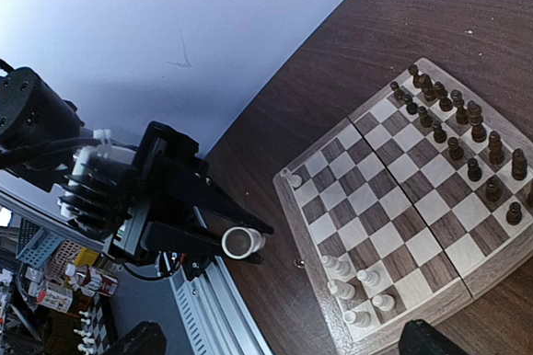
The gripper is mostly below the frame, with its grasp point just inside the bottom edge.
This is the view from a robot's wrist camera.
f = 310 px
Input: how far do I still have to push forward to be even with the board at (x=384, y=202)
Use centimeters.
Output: 22.8 cm.
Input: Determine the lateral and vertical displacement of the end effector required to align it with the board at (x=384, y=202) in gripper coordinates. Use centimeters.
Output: Right: 11.5 cm, then down: 7.1 cm.
